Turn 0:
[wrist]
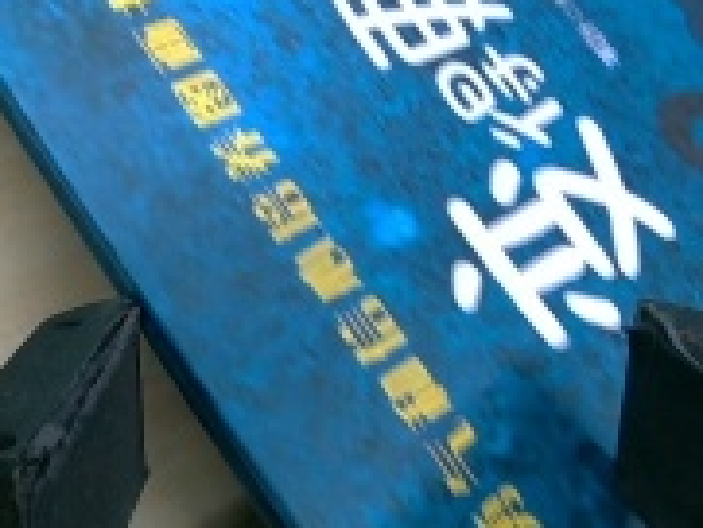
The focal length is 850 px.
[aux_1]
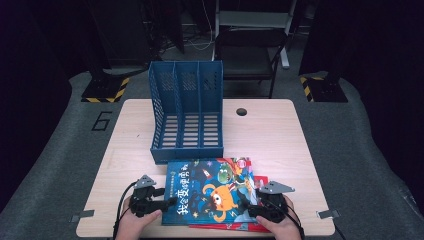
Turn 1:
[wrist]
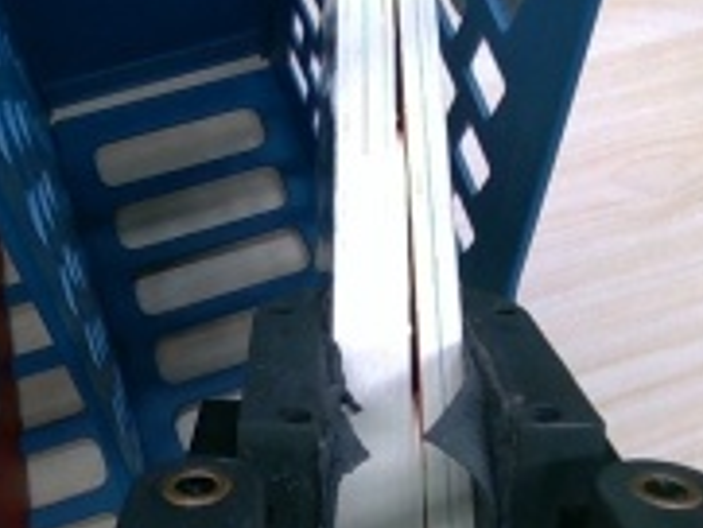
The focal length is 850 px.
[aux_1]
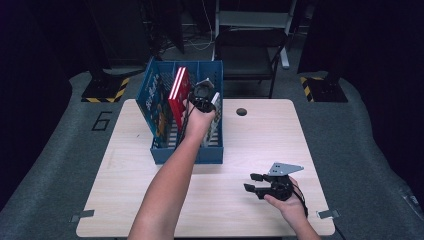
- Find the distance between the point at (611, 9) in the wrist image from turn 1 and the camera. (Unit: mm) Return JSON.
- {"result_mm": 338}
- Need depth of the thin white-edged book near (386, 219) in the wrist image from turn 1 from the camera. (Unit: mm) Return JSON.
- {"result_mm": 116}
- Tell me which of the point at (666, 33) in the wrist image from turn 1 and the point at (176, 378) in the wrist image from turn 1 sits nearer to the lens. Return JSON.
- {"result": "point at (176, 378) in the wrist image from turn 1"}
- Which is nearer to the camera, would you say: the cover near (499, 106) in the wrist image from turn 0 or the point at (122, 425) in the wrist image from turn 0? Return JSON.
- {"result": "point at (122, 425) in the wrist image from turn 0"}
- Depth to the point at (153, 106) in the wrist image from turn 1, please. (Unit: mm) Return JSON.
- {"result_mm": 295}
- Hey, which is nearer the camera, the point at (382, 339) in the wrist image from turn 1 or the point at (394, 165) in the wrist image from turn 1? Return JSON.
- {"result": "point at (382, 339) in the wrist image from turn 1"}
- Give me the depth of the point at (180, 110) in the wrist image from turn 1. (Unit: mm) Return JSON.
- {"result_mm": 296}
